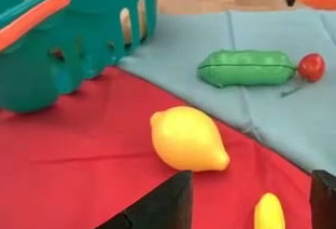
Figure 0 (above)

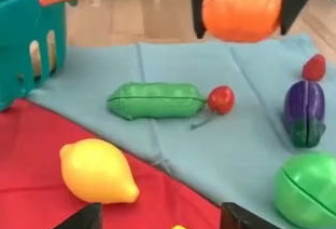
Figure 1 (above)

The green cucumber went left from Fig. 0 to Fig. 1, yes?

yes

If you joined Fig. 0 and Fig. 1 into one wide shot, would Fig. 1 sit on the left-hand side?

no

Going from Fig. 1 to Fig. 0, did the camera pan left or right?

left

